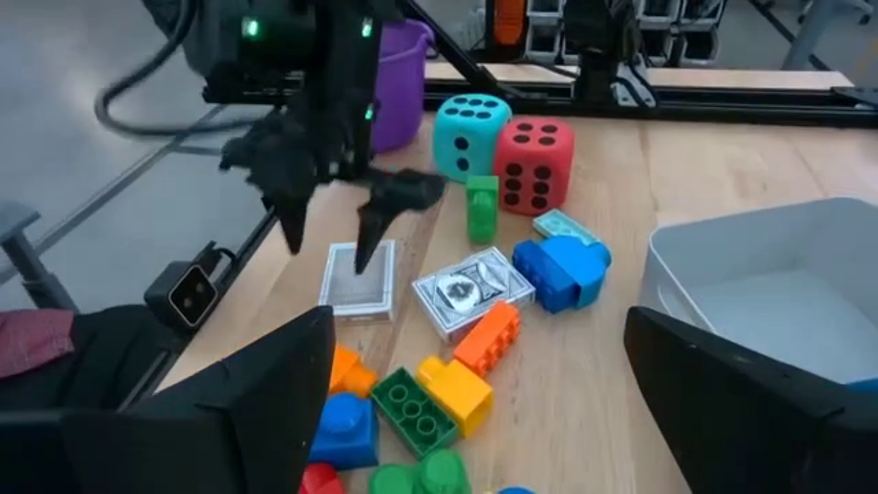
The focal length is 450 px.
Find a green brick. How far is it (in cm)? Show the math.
Position in the image: (425, 427)
Endpoints: (394, 430), (431, 400)
Size in the image = sqrt((431 - 394)^2 + (430 - 400)^2) = 48 px
True size: about 3.3 cm
Depth = focal length * true size / size in the image = 450 * 3.3 / 48 = 30.9 cm
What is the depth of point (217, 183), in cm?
210.2
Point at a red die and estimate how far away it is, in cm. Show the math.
Position in the image: (535, 142)
Endpoints: (527, 215), (538, 118)
Size in the image = sqrt((538 - 527)^2 + (215 - 118)^2) = 98 px
True size: about 10.4 cm
Depth = focal length * true size / size in the image = 450 * 10.4 / 98 = 47.8 cm
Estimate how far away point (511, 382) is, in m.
0.348
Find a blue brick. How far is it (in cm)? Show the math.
Position in the image: (553, 283)
Endpoints: (522, 241), (567, 307)
Size in the image = sqrt((567 - 522)^2 + (307 - 241)^2) = 80 px
True size: about 7.2 cm
Depth = focal length * true size / size in the image = 450 * 7.2 / 80 = 40.5 cm
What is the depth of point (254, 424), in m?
0.068
